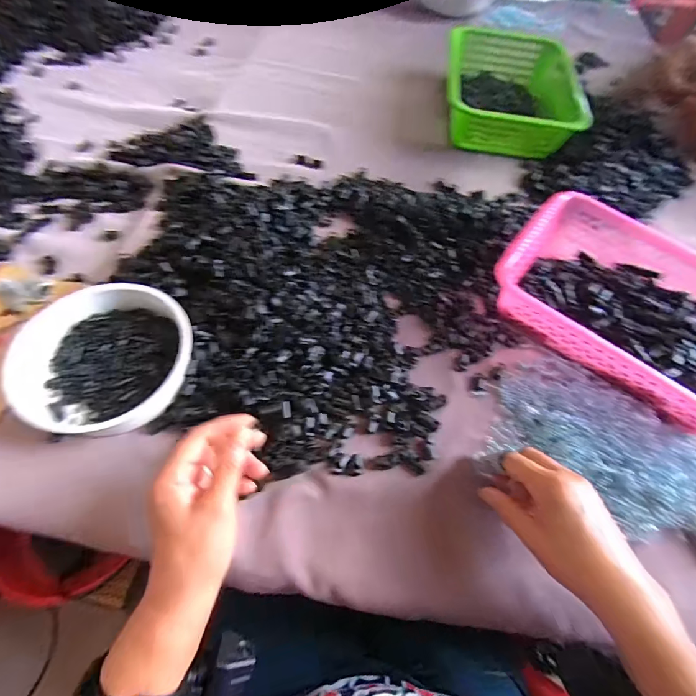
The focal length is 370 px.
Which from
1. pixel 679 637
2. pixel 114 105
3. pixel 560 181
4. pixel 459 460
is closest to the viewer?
pixel 679 637

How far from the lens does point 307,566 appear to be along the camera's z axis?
32.7 centimetres

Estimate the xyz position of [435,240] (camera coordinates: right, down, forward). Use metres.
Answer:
(0.120, -0.146, 0.502)

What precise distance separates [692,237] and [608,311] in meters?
0.395

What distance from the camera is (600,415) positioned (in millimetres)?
399

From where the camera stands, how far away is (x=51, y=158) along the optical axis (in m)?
0.579

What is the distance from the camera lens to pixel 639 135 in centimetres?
63.8

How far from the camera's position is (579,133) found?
602 mm

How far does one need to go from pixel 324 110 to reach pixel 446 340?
0.510 meters

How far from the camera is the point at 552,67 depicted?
0.693 m

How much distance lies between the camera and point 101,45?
0.767m

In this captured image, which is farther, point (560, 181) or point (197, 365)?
point (560, 181)

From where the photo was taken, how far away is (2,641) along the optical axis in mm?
872

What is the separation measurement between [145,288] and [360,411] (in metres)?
0.272

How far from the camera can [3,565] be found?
48.2cm

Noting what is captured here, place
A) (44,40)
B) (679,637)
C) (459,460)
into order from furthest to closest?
1. (44,40)
2. (459,460)
3. (679,637)

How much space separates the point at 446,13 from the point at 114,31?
808 millimetres

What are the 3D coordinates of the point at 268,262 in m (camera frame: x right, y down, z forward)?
(-0.095, -0.102, 0.440)

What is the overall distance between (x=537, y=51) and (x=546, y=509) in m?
0.851

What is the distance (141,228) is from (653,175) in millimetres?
860

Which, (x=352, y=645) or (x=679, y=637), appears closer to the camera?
(x=679, y=637)

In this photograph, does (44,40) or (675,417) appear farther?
(44,40)

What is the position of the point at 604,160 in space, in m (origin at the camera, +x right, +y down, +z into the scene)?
(0.418, -0.305, 0.601)
